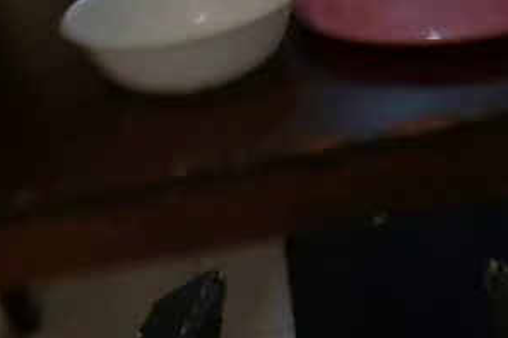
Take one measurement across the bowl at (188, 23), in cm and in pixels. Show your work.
Physical size ≈ 12.2 cm
Endpoints: (73, 43), (290, 7)
Size in the image = √((290 - 73)² + (43 - 7)²) = 220 px
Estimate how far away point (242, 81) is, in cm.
41.1
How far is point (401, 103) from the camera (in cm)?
36.4
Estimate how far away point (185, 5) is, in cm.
46.5
